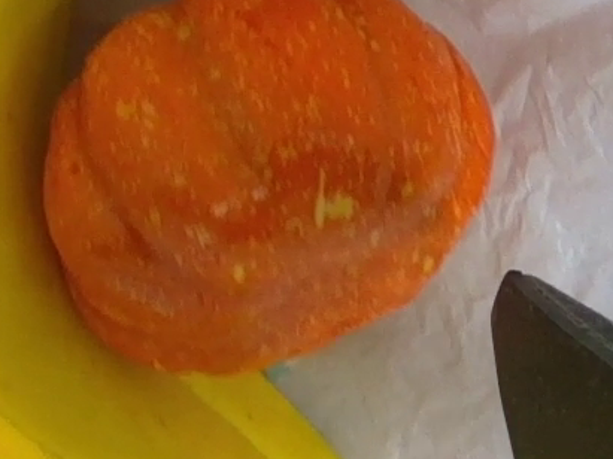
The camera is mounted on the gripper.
(1) How distant is pixel 143,63 from pixel 239,236? In millimeters, please. Number only.
Solution: 32
(2) How far back from the lens is pixel 193,300? In millimeters, please. Number only.
Solution: 162
(3) How far away from the viewer does pixel 346,102 sit? In millimeters, please. Number only.
Solution: 154
(4) Depth of pixel 454,148 from the viewer? In millimeters, please. Number only.
Solution: 165
